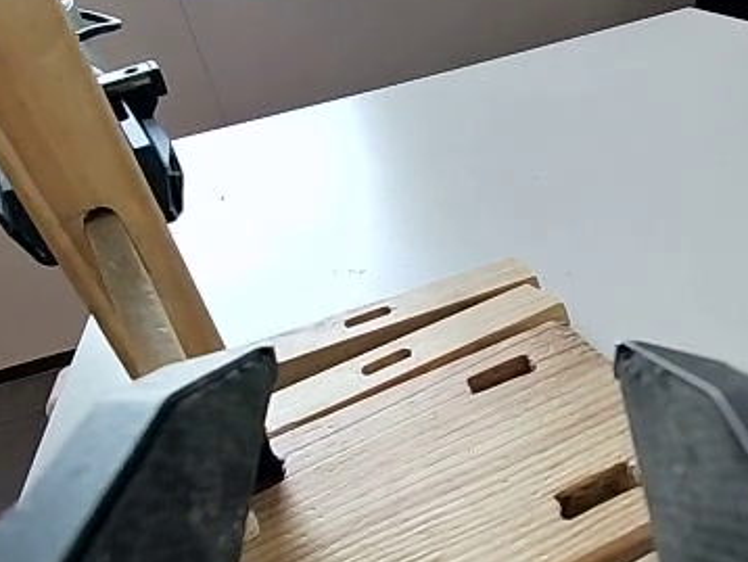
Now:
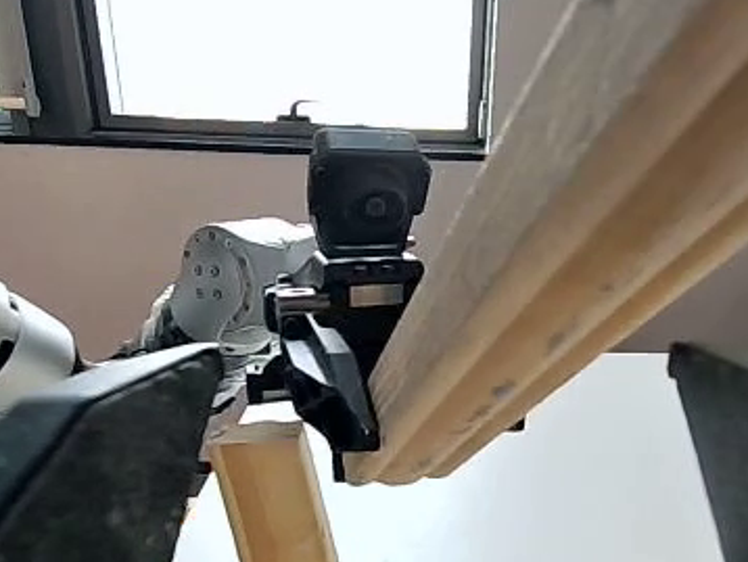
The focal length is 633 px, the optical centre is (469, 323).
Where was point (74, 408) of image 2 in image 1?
on the gripper
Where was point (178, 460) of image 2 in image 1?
on the gripper
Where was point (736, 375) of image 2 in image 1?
on the gripper
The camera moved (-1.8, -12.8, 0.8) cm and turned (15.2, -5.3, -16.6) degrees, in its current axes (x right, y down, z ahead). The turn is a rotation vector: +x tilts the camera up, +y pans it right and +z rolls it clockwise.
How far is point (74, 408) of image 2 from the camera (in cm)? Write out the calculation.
Match in image 1: it moves with the camera, so can't triangulate
Depth ≈ 7.0 cm
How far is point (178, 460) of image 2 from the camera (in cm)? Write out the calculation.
Match in image 1: it moves with the camera, so can't triangulate
Depth ≈ 8.9 cm
